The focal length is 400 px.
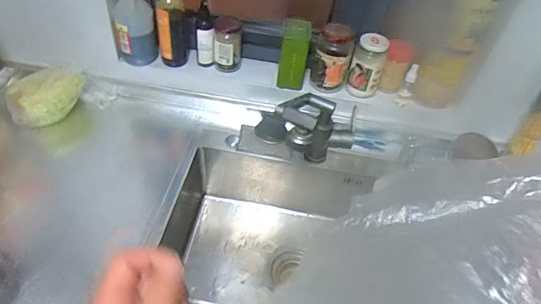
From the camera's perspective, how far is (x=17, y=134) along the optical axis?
0.98 metres

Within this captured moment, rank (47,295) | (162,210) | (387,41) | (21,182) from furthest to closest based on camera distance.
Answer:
(21,182) > (387,41) > (162,210) > (47,295)

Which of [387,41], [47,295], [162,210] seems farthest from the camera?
[387,41]

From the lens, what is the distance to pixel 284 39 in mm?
867

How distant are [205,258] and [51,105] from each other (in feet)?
1.57

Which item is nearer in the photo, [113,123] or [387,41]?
[387,41]

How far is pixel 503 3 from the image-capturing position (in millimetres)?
766

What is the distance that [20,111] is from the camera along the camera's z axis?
2.886 feet

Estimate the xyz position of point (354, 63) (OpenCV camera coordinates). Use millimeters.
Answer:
(190, -200, 912)

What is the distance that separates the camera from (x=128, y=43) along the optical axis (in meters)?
0.91

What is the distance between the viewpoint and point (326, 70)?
35.40 inches

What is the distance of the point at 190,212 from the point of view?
38.84 inches

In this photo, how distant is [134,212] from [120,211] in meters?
0.04

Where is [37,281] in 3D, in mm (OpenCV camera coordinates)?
(-399, 223, 702)

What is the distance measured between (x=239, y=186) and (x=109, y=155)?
344 millimetres

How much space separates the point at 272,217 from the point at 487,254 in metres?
0.84

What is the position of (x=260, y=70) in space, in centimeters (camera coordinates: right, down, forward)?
(-2.5, -20.3, 99.9)

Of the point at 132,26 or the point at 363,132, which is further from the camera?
the point at 363,132

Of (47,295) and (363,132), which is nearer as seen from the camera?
(47,295)

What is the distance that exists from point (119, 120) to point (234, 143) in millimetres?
311

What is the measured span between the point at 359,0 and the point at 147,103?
56.6 cm

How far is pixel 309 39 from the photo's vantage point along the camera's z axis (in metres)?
0.89

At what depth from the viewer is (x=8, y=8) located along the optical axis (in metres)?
0.89
